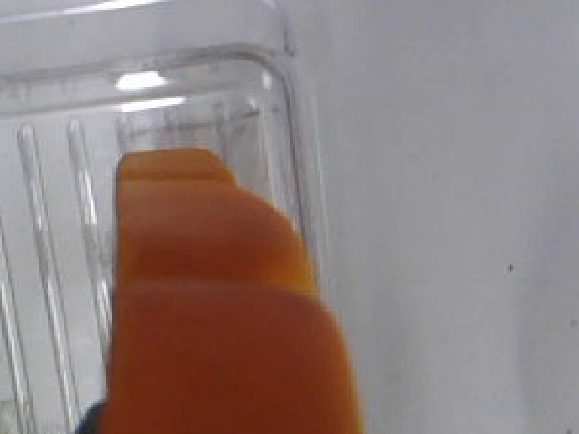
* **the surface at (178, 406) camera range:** 6.7 cm.
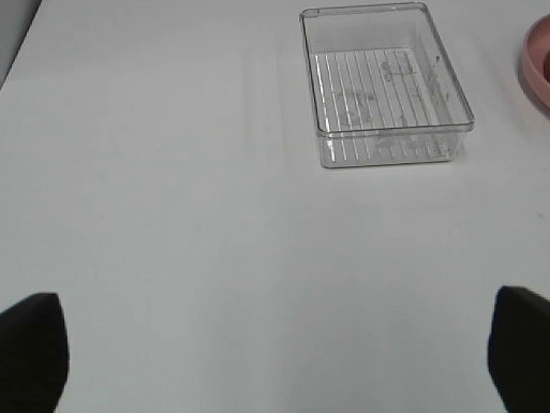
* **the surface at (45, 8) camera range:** 64.5 cm.
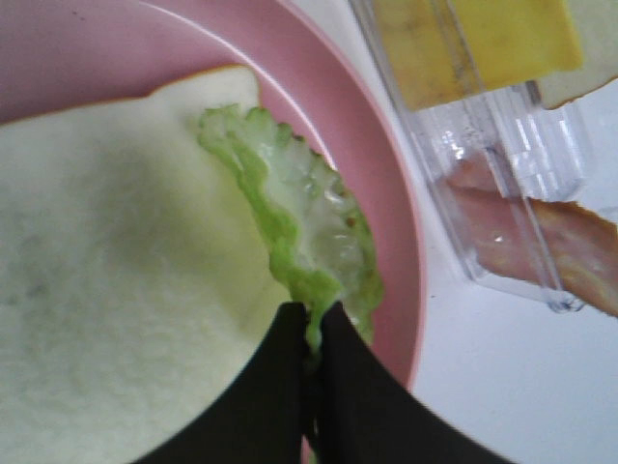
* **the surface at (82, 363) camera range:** 12.8 cm.
